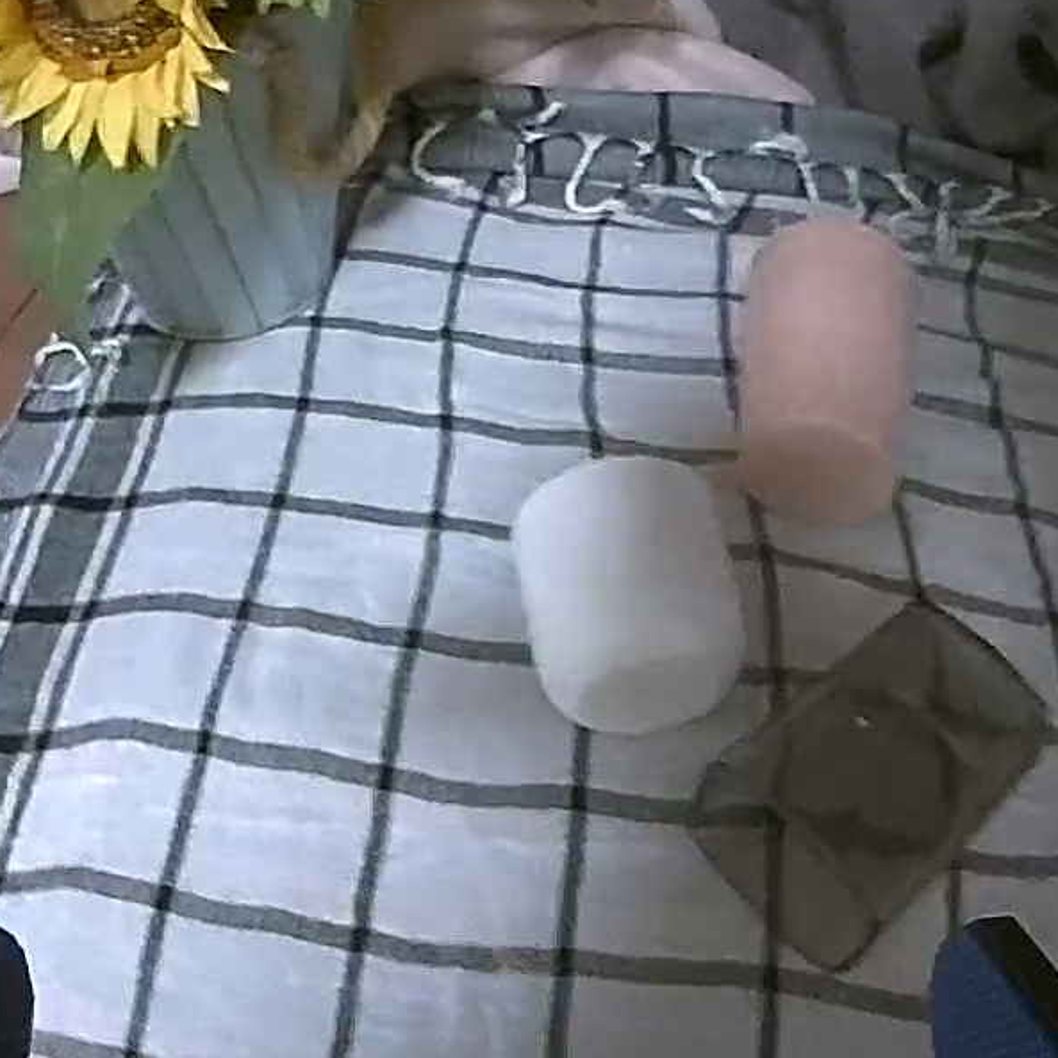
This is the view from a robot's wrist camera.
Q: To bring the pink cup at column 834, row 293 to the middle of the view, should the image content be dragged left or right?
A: left
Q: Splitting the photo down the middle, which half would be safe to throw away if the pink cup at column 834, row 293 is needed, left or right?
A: left
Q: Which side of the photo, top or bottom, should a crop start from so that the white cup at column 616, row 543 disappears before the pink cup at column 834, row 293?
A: bottom
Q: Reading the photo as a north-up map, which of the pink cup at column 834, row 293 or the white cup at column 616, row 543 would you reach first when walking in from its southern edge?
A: the white cup
